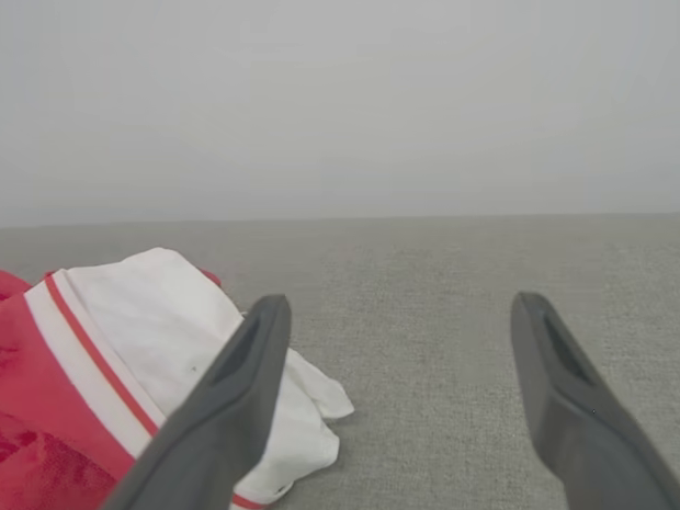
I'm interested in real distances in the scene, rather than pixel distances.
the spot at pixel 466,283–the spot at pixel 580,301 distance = 2.8 in.
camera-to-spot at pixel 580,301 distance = 12.5 in.
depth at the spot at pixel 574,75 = 19.4 in.
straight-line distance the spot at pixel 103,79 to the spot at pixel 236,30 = 6.7 in.
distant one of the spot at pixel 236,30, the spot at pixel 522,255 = The spot at pixel 236,30.
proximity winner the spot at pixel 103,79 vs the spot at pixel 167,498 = The spot at pixel 167,498.
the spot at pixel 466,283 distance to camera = 13.7 in.
